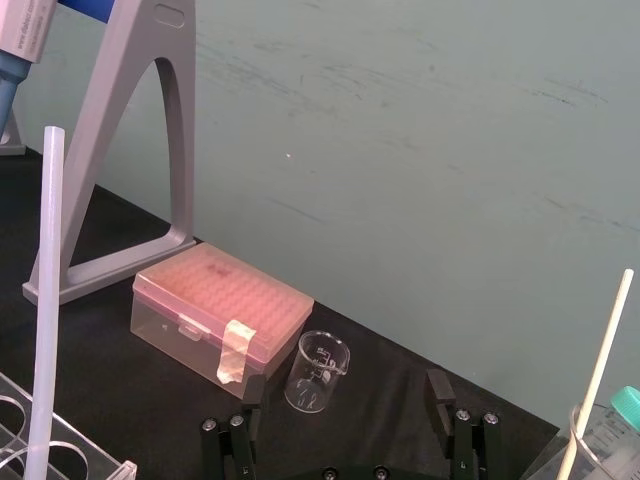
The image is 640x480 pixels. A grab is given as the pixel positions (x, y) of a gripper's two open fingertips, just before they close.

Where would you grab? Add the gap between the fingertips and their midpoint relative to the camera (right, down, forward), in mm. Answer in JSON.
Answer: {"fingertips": [[281, 388], [351, 381]], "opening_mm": 58, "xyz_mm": [-4, 102, 289]}

